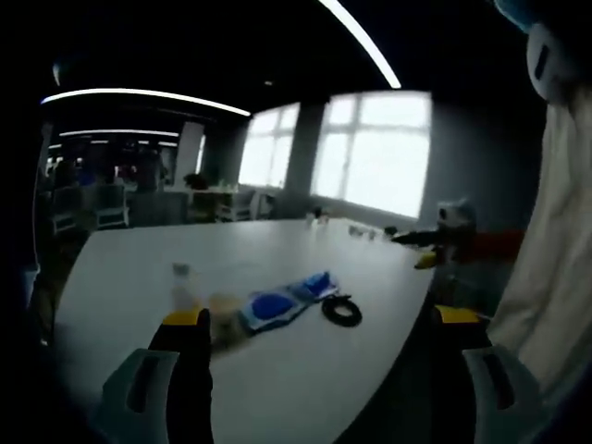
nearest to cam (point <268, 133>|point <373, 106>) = point <373, 106>
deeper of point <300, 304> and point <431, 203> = point <431, 203>
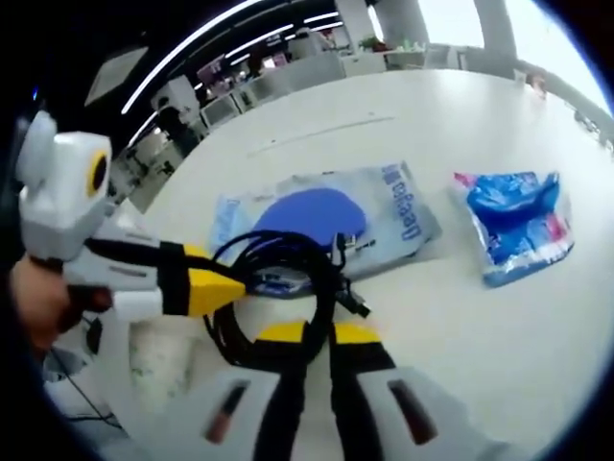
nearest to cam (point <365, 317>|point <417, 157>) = point <365, 317>
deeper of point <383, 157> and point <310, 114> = point <310, 114>
